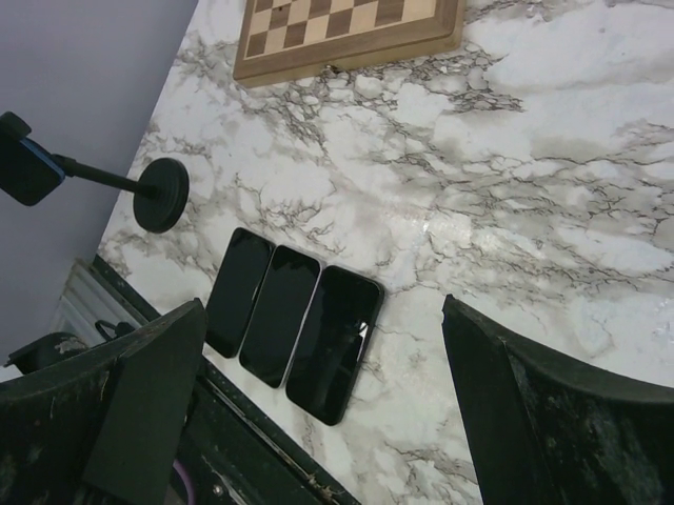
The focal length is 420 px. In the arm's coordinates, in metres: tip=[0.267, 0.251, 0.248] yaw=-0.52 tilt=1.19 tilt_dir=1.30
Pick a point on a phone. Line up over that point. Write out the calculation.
Phone: pixel (293, 273)
Spot straight below the gripper: (481, 335)
Offset right in the image ≈ -0.186 m
Offset up in the image ≈ 0.072 m
Image right, in the arm's axes = (cos(yaw), sin(yaw)) = (cos(-0.52), sin(-0.52)) = (0.868, -0.497)
Image up, in the arm's axes = (-sin(yaw), cos(yaw)) = (0.497, 0.868)
Move = offset right × image right + offset up × image up = -0.186 × (0.868, -0.497) + 0.072 × (0.497, 0.868) = (-0.126, 0.155) m
New position = tip + move = (0.267, 0.251) + (-0.126, 0.155) = (0.141, 0.406) m
Distance to move = √((-0.126)² + 0.155²) = 0.200 m
Lined up to begin with (within 0.02 m)? 0.200 ≥ 0.02, so no
